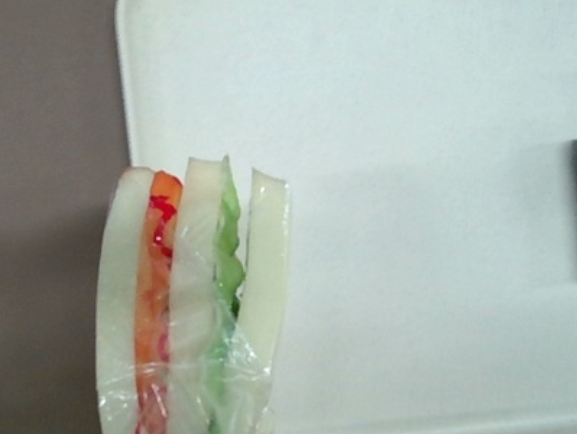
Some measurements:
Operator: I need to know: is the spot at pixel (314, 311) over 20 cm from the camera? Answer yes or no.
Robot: yes
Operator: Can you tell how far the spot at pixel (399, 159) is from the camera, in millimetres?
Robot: 290 mm, roughly.
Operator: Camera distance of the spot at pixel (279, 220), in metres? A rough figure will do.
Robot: Approximately 0.16 m.
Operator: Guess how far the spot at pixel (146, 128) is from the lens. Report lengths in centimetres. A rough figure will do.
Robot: The depth is 27 cm.
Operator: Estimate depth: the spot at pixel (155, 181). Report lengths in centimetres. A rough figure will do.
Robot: The depth is 16 cm.
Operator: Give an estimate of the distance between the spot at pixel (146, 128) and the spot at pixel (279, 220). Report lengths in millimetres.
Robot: About 137 mm, straight-line.
